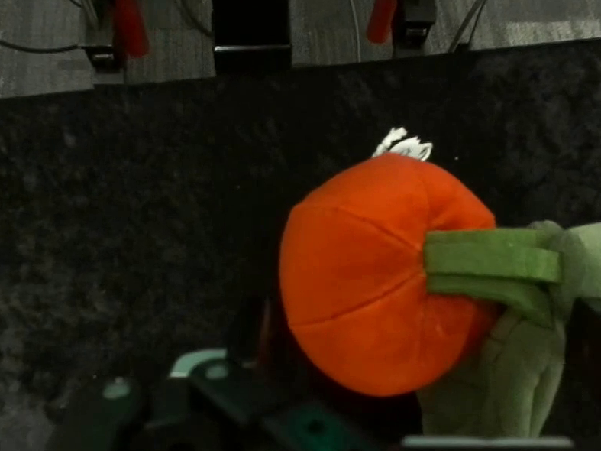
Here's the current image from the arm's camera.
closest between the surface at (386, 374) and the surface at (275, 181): surface at (386, 374)
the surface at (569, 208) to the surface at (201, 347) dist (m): 0.178
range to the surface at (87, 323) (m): 0.230
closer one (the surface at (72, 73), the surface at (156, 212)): surface at (156, 212)
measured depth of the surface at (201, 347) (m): 0.229
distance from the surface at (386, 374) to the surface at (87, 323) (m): 0.127
